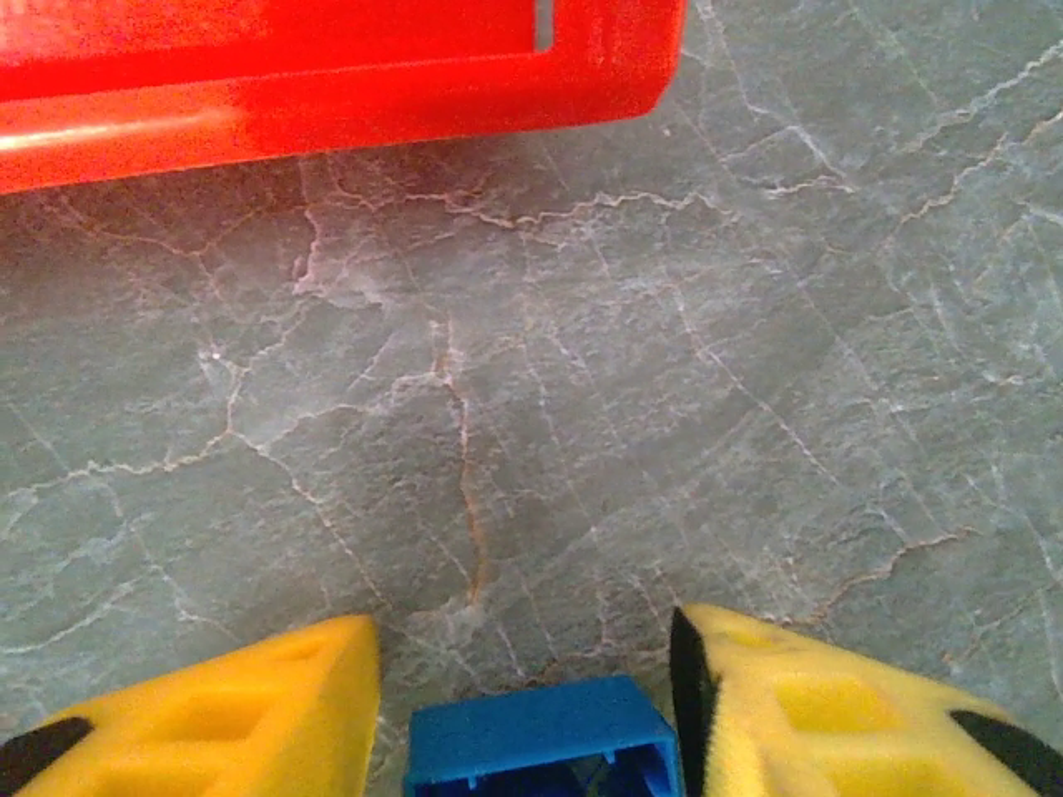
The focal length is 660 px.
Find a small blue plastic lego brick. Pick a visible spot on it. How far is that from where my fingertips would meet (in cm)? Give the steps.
Where the fingertips would meet: at (531, 641), depth ≈ 9.4 cm
Small blue plastic lego brick: at (585, 738), depth ≈ 8.2 cm
Ahead = object depth − fingertip depth = 8.2 − 9.4 = -1.2 cm
Right of the fingertips ≈ 0.7 cm
Down from the fingertips ≈ 0.8 cm
Distance = √(ahead² + right² + down²) = √((-1.2)² + 0.7² + 0.8²) = 1.6 cm
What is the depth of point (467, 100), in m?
0.070
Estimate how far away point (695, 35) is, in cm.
10.8
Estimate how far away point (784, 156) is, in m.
0.108
